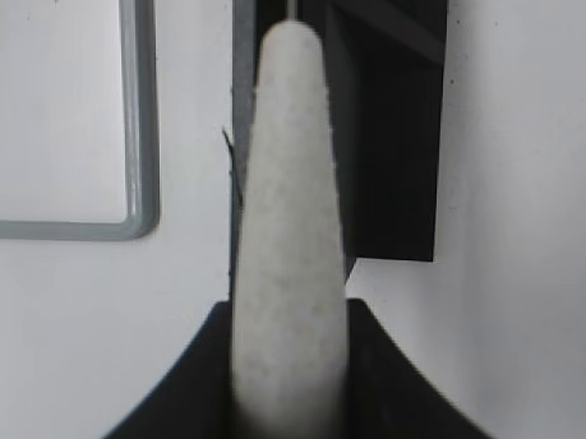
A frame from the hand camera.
Operator: Need depth of the surface at column 201, row 394 from the camera. Answer in a sentence.
Robot: Its depth is about 84 mm.
Operator: Do you think the surface at column 377, row 291 or the surface at column 359, row 17 is closer to the camera? Answer in a sentence.
Robot: I'd say the surface at column 359, row 17.
Operator: Order the surface at column 296, row 222 and the surface at column 395, row 253 by distance to the camera: which is closest? Answer in a sentence.
Robot: Pretty sure it's the surface at column 296, row 222.
Operator: Determine the distance from the surface at column 201, row 394 to the surface at column 377, row 291. Tell me briefly.
Robot: ~175 mm
Operator: What is the depth value of the surface at column 419, row 73? Tell me briefly.
Robot: 232 mm from the camera.
Operator: What's the distance to the surface at column 507, row 156 from the camera position? Answer in a sentence.
Robot: That's 237 mm.
Operator: Distance between the surface at column 359, row 17 and the surface at column 395, row 253 please
Tell me briefly.
Robot: Around 120 mm.
